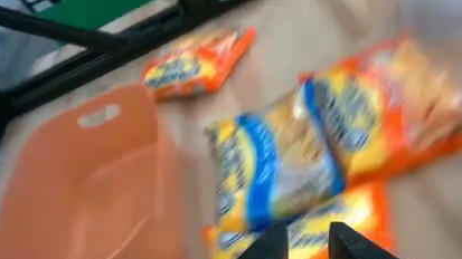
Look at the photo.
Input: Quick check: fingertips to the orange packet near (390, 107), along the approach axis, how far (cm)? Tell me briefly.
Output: 19.4 centimetres ahead.
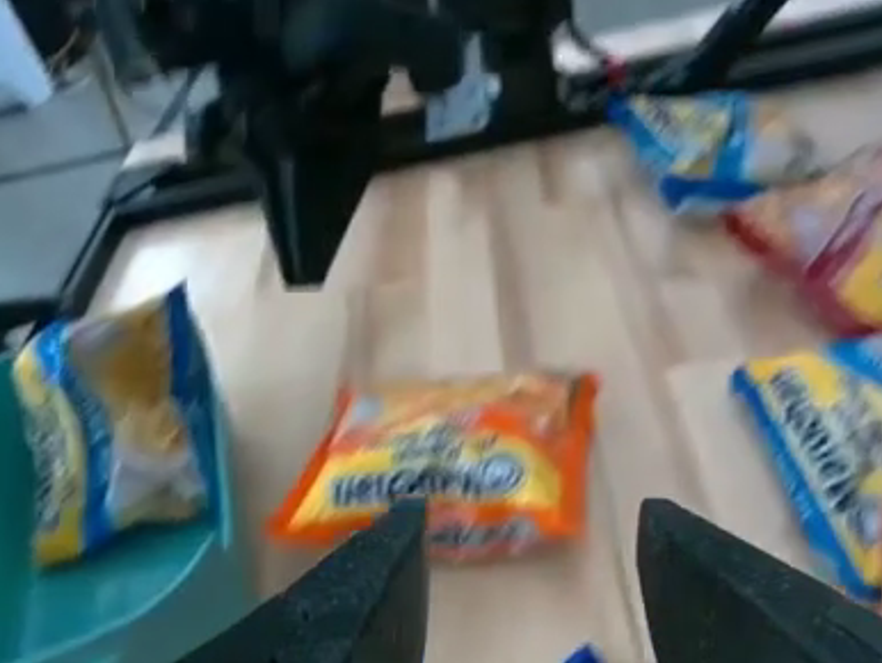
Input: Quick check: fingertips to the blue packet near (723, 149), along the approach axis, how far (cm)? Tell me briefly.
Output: 40.8 centimetres ahead.
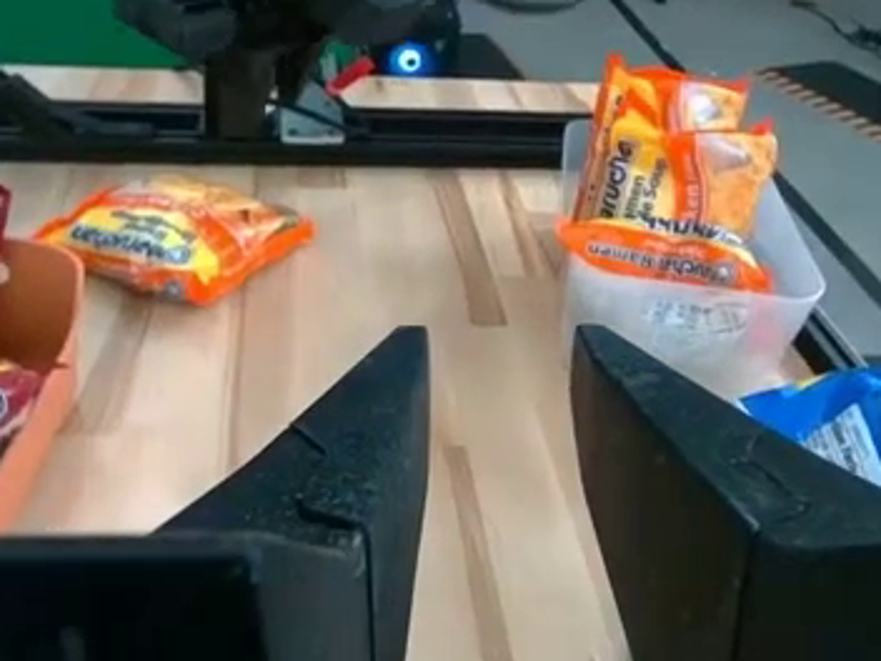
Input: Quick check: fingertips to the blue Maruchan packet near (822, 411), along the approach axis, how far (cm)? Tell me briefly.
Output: 15.7 centimetres ahead.
